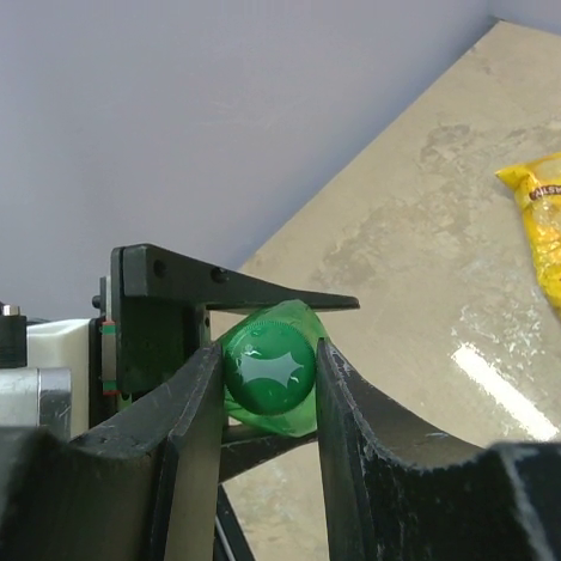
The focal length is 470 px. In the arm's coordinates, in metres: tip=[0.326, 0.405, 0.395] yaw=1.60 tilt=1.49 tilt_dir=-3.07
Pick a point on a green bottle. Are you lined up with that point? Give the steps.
Green bottle: pixel (269, 349)
Spot straight below the gripper: (491, 519)
Offset right in the image ≈ 0.006 m, ignoring height (the point only appears left of the landing spot because of the viewpoint)
Offset up in the image ≈ -0.006 m, ignoring height (the point only appears above the landing spot because of the viewpoint)
Image right, in the arm's axes = (cos(yaw), sin(yaw)) = (cos(1.60), sin(1.60)) = (-0.029, 1.000)
Image up, in the arm's axes = (-sin(yaw), cos(yaw)) = (-1.000, -0.029)
Move = offset right * image right + offset up * image up = 0.006 * (-0.029, 1.000) + (-0.006) * (-1.000, -0.029) = (0.006, 0.006) m
New position = tip + move = (0.326, 0.405) + (0.006, 0.006) = (0.332, 0.411) m
Length of the move = sqrt(0.006^2 + 0.006^2) = 0.008 m
Lined up (within 0.02 m)? 0.008 < 0.02, so yes
